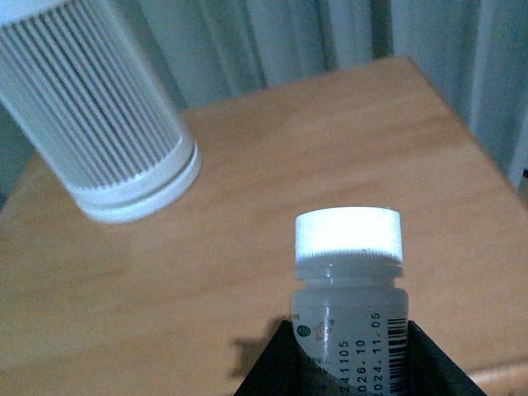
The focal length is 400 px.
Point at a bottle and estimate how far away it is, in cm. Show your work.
Position in the image: (349, 308)
Endpoints: (295, 339), (405, 337)
Size in pixels = √((405 - 295)² + (339 - 337)²) = 110 px
Physical size ≈ 2.4 cm
Distance from the camera = focal length × physical size / size in pixels = 400 × 2.4 / 110 = 8.7 cm
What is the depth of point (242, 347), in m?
0.260
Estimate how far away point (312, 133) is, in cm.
40.3
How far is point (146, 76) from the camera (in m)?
0.326
